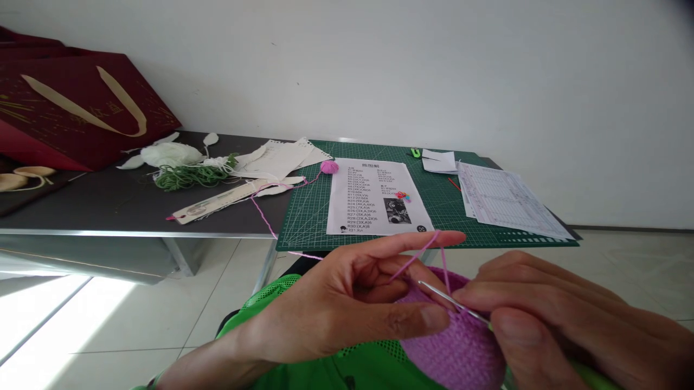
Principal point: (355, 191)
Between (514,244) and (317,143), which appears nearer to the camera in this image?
(514,244)

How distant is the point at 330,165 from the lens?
0.40m

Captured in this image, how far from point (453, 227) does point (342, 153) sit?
37.8cm

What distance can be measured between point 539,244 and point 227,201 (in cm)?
63.4

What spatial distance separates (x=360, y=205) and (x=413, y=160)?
0.30 meters

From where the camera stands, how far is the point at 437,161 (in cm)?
53.3

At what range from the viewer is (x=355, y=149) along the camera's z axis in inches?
21.43

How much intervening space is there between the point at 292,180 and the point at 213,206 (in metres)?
0.15

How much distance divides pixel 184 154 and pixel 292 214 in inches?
10.90

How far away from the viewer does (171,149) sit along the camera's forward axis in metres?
0.33

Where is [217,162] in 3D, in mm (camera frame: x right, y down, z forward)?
(-286, -80, 356)

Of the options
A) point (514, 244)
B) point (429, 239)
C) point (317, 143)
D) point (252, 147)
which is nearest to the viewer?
point (429, 239)

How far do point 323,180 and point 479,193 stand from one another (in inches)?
15.92

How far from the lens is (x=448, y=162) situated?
53.4 centimetres

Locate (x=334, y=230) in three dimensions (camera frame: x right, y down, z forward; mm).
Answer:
(-38, 91, 308)

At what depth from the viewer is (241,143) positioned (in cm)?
47.8

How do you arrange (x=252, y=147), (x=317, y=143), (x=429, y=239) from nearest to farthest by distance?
1. (x=429, y=239)
2. (x=252, y=147)
3. (x=317, y=143)

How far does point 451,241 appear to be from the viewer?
115 millimetres

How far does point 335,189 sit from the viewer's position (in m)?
0.39

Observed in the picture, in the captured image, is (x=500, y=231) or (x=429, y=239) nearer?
(x=429, y=239)

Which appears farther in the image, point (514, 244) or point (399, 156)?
point (399, 156)

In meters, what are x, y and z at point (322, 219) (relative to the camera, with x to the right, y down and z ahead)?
(-0.062, 0.070, 0.323)

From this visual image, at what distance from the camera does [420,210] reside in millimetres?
375
